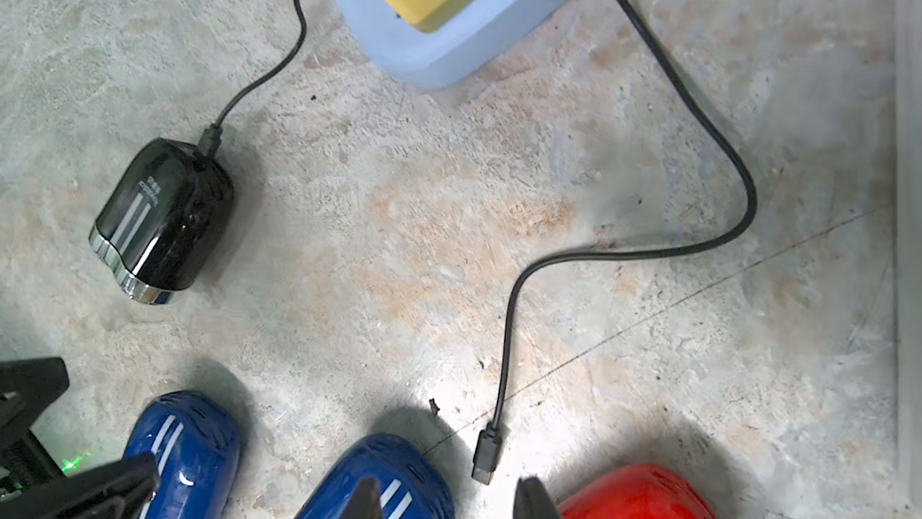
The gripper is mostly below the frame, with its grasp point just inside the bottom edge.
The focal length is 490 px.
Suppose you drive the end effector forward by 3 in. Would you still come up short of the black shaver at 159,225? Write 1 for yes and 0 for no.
1
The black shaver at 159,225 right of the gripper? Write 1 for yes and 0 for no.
0
